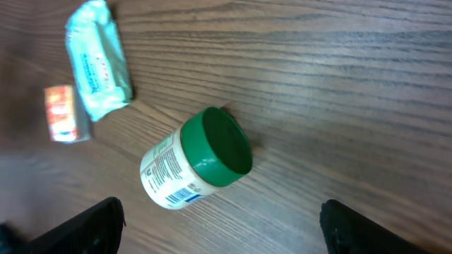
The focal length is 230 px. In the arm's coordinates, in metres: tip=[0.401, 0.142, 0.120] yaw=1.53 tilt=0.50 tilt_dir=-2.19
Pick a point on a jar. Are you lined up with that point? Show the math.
Jar: pixel (200, 159)
Where the gripper would land: (282, 144)
Error right in the image ≈ -0.045 m
Error up in the image ≈ -0.001 m
Image right, in the arm's axes = (cos(yaw), sin(yaw)) = (cos(1.53), sin(1.53)) = (0.041, 0.999)
Image up, in the arm's axes = (-sin(yaw), cos(yaw)) = (-0.999, 0.041)
Move = error right * image right + error up * image up = -0.045 * (0.041, 0.999) + (-0.001) * (-0.999, 0.041) = (-0.001, -0.045) m
Goal = tip + move = (0.401, 0.142) + (-0.001, -0.045) = (0.400, 0.097) m
Length of the move = sqrt((-0.001)^2 + (-0.045)^2) = 0.045 m
Lined up (within 0.02 m)? 0.045 >= 0.02, so no
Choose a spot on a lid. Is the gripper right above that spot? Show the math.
Lid: pixel (214, 140)
Where the gripper would land: (282, 144)
Error right in the image ≈ -0.039 m
Error up in the image ≈ 0.011 m
Image right, in the arm's axes = (cos(yaw), sin(yaw)) = (cos(1.53), sin(1.53)) = (0.041, 0.999)
Image up, in the arm's axes = (-sin(yaw), cos(yaw)) = (-0.999, 0.041)
Move = error right * image right + error up * image up = -0.039 * (0.041, 0.999) + 0.011 * (-0.999, 0.041) = (-0.013, -0.039) m
Goal = tip + move = (0.401, 0.142) + (-0.013, -0.039) = (0.388, 0.103) m
Length of the move = sqrt((-0.013)^2 + (-0.039)^2) = 0.041 m
Lined up (within 0.02 m)? 0.041 >= 0.02, so no
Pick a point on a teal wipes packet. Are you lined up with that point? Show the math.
Teal wipes packet: pixel (93, 43)
Where the gripper would land: (282, 144)
Error right in the image ≈ -0.208 m
Error up in the image ≈ 0.100 m
Image right, in the arm's axes = (cos(yaw), sin(yaw)) = (cos(1.53), sin(1.53)) = (0.041, 0.999)
Image up, in the arm's axes = (-sin(yaw), cos(yaw)) = (-0.999, 0.041)
Move = error right * image right + error up * image up = -0.208 * (0.041, 0.999) + 0.100 * (-0.999, 0.041) = (-0.108, -0.204) m
Goal = tip + move = (0.401, 0.142) + (-0.108, -0.204) = (0.293, -0.062) m
Length of the move = sqrt((-0.108)^2 + (-0.204)^2) = 0.231 m
Lined up (within 0.02 m)? 0.231 >= 0.02, so no
